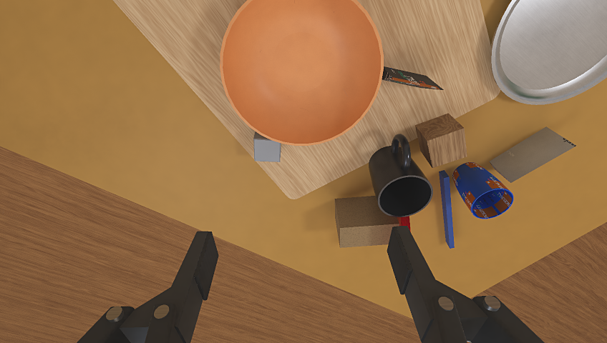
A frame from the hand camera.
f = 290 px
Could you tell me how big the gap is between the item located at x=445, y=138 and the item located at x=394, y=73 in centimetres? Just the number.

5.1

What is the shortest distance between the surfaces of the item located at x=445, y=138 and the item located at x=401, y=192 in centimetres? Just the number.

1.5

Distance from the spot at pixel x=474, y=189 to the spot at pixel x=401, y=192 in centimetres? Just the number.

9.5

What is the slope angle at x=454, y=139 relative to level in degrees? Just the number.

0

